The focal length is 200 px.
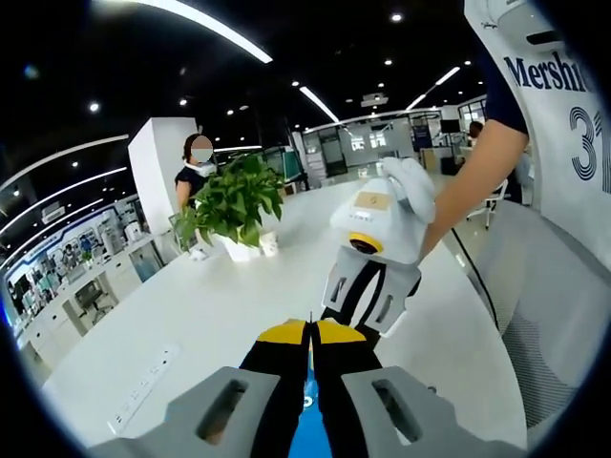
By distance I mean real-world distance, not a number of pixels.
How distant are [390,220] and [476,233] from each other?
2.38 metres

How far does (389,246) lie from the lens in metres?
0.14

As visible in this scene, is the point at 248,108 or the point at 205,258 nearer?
the point at 205,258

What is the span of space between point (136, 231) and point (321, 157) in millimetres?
4755

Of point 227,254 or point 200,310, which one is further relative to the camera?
point 227,254

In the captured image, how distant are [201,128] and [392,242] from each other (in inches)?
181.37

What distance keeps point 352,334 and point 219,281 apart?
58.1cm

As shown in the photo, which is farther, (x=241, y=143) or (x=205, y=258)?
(x=241, y=143)

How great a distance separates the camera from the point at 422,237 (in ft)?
0.47

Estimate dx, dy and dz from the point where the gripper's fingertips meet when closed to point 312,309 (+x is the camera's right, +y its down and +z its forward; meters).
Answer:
(0.003, 0.096, 0.257)

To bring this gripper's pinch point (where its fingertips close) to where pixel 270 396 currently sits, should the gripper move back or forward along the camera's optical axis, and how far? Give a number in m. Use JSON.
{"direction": "back", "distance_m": 0.072}

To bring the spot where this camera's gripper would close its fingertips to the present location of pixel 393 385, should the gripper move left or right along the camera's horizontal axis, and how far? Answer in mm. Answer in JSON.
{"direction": "right", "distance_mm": 23}

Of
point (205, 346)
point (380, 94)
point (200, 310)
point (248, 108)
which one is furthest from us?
point (380, 94)

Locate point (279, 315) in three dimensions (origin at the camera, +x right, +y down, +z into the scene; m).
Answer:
(-0.061, 0.171, 0.377)

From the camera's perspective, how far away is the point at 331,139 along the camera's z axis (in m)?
5.16

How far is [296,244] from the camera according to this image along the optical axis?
0.71 m

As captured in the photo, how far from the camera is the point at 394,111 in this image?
4.59m

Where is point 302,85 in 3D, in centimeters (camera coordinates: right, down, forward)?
(-14.9, -294.6, 332.2)

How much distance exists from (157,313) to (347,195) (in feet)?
3.91

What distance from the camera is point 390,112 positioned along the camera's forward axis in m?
4.62

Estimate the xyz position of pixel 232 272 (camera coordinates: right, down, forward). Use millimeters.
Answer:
(-252, 137, 617)

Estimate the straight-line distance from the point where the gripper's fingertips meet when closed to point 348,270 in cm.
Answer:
8.7

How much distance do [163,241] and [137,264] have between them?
676 millimetres

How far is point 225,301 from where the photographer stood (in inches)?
18.32

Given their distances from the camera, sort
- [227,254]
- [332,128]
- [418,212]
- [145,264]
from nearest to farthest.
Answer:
[418,212], [227,254], [145,264], [332,128]

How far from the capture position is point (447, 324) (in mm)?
234

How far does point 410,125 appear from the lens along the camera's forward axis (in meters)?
4.61
